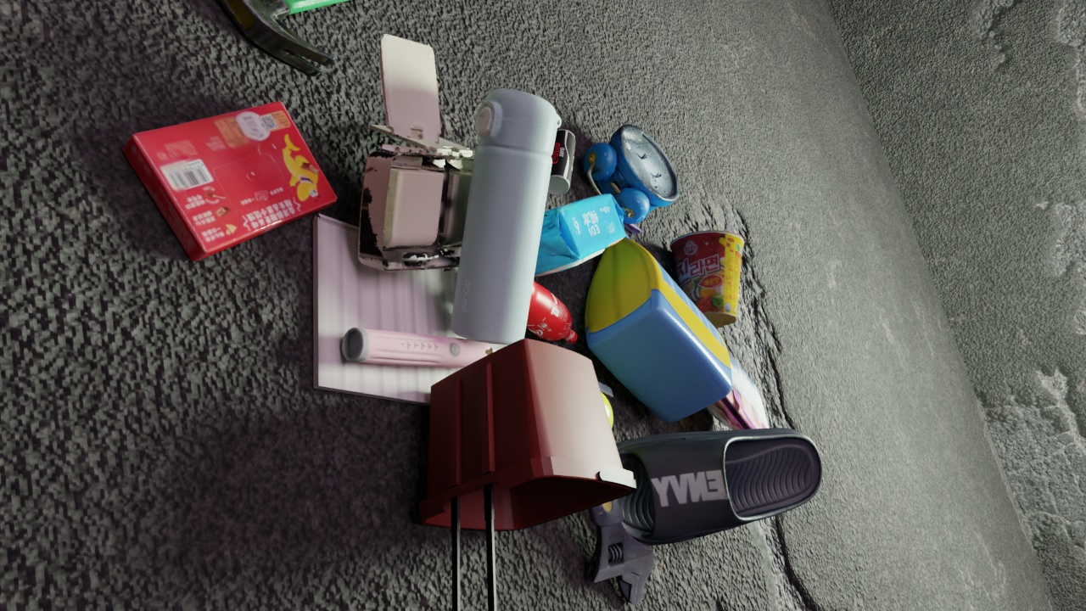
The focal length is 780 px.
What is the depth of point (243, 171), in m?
0.555
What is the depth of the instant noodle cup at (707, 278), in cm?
104.8
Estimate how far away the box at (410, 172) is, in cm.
66.7
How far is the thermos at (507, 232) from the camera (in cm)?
65.7
